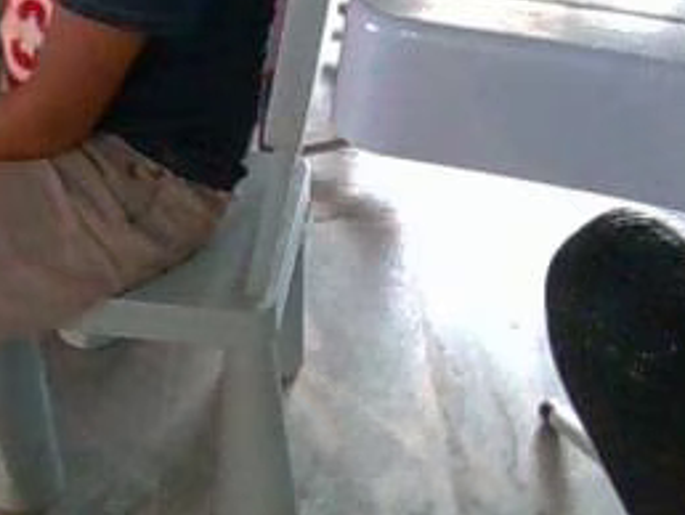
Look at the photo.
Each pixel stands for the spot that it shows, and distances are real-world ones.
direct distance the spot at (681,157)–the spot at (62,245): 0.64 m
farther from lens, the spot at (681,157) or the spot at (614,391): The spot at (681,157)
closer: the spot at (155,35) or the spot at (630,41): The spot at (630,41)
